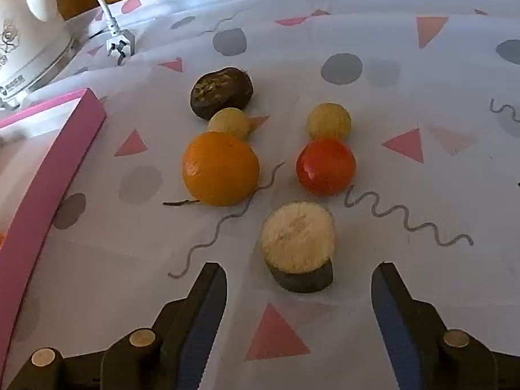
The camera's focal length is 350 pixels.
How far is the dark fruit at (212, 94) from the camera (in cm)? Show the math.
Actual size ≈ 4.4 cm
Endpoints: (190, 102), (251, 83)
Apparent size = √((251 - 190)² + (102 - 83)²) = 64 px
Depth = focal length · actual size / apparent size = 350 · 4.4 / 64 = 24.1 cm
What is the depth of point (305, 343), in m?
0.13
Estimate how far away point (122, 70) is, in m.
0.29
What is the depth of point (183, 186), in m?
0.20
